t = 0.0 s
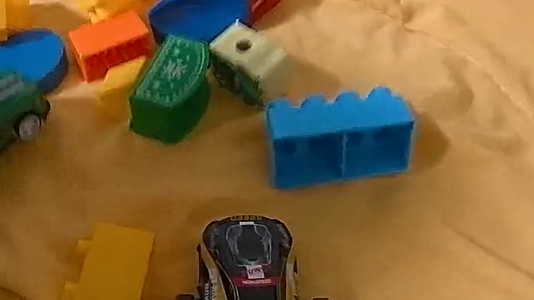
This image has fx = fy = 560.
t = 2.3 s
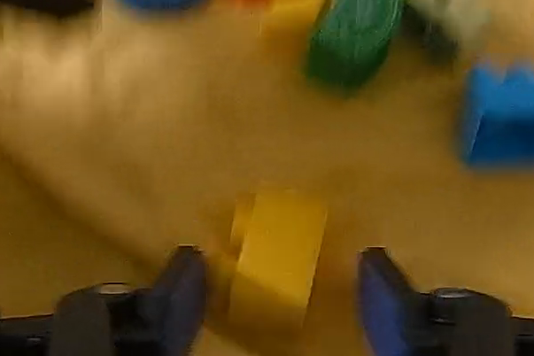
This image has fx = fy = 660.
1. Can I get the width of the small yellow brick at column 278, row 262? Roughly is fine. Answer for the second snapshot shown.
2 cm
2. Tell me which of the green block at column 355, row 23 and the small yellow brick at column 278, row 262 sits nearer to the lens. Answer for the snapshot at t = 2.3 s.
the small yellow brick
